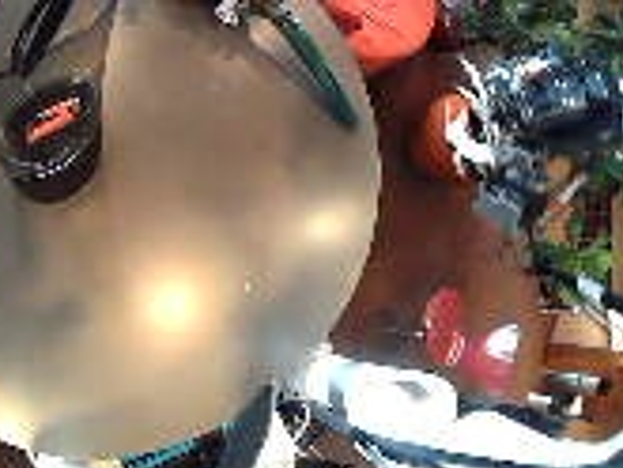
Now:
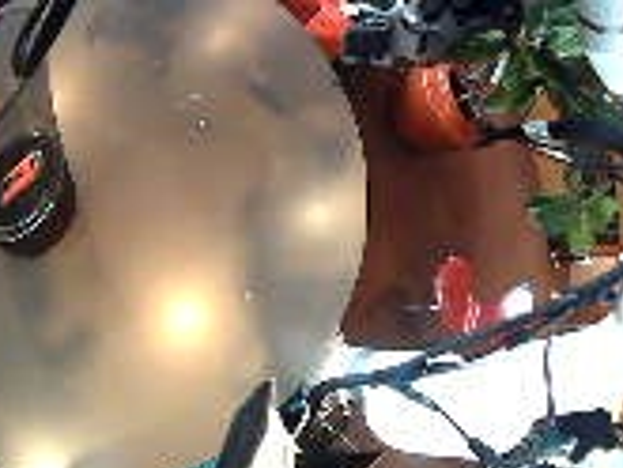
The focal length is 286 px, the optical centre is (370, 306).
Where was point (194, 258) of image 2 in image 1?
[204, 242]
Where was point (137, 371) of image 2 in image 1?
[127, 343]
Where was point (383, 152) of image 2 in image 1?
[394, 176]
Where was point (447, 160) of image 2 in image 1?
[454, 191]
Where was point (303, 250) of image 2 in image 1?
[308, 259]
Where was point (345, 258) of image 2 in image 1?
[346, 275]
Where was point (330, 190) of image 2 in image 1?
[343, 206]
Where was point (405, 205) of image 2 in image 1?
[408, 231]
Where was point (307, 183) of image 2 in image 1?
[323, 193]
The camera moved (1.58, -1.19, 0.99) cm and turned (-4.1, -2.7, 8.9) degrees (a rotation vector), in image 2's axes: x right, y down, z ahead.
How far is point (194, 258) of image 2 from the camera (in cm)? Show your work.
Match in image 1: (204, 242)
Lens distortion: too large to triangulate
Depth by eye ≈ 34.3 cm
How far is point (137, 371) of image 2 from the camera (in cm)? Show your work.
Match in image 1: (127, 343)
Lens distortion: too large to triangulate
Depth by eye ≈ 28.8 cm
